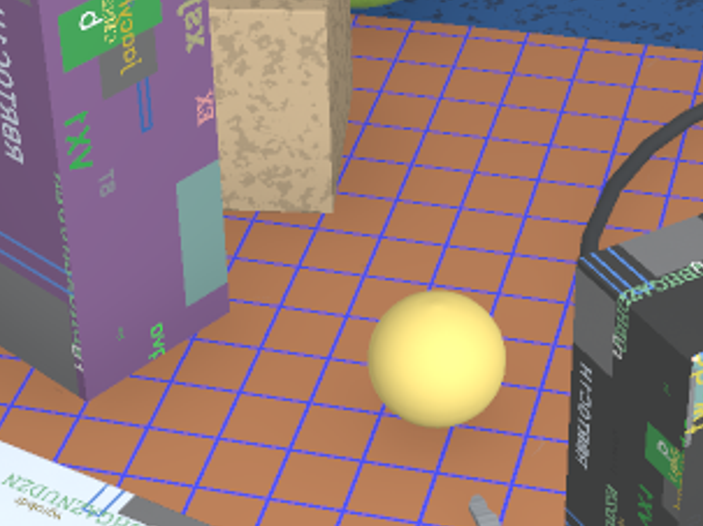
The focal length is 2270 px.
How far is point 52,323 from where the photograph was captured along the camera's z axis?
667 mm

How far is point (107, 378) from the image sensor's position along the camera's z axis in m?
0.68

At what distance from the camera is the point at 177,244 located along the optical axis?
0.68 metres

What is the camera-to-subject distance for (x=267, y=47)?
2.346 feet

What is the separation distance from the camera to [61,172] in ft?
2.05

